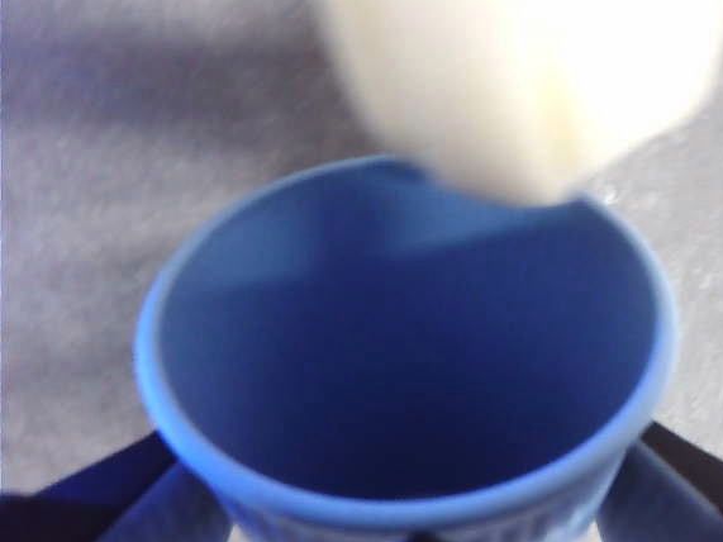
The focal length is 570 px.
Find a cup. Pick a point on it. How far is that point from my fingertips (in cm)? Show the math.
Where the fingertips would meet: pixel (414, 389), depth ≈ 13.4 cm
Cup: pixel (405, 370), depth ≈ 13.8 cm
Forward = object depth - fingertip depth = 13.8 - 13.4 = 0.4 cm
Right of the fingertips ≈ -0.2 cm
Down from the fingertips ≈ -0.4 cm
Straight-line distance = √(forward² + right² + down²) = √(0.4² + (-0.2)² + (-0.4)²) = 0.6 cm
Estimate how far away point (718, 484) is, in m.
0.071
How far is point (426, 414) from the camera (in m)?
0.147
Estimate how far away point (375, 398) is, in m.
0.139
